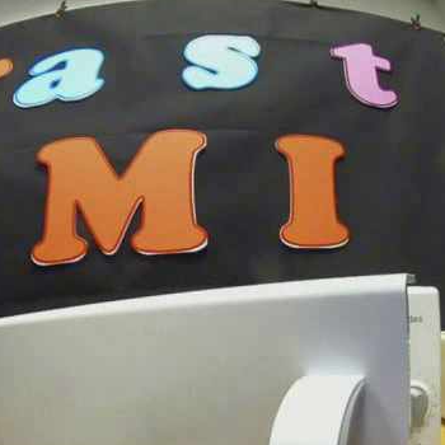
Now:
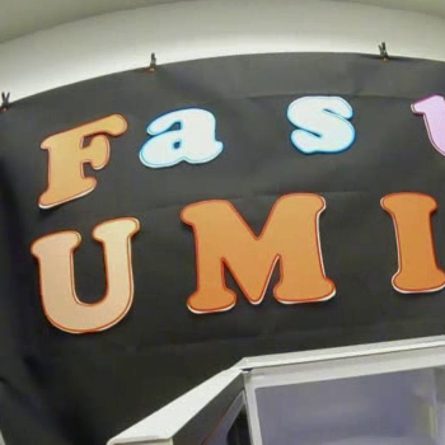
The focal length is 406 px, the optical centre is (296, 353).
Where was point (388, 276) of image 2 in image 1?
[275, 228]
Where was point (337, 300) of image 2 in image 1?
[209, 253]
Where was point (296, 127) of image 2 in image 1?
[191, 64]
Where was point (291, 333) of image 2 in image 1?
[149, 290]
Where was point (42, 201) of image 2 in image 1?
out of view
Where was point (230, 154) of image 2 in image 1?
[109, 91]
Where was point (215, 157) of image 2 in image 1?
[92, 93]
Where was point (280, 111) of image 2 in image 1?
[177, 48]
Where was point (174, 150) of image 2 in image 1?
[51, 89]
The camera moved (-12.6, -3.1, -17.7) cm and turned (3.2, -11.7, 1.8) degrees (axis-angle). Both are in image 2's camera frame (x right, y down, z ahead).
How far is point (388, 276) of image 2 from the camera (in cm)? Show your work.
In image 1: (275, 228)
Lens distortion: too large to triangulate
Depth by eye ≈ 103.2 cm
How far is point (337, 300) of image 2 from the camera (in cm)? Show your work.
In image 1: (209, 253)
Lens distortion: too large to triangulate
Depth by eye ≈ 101.6 cm
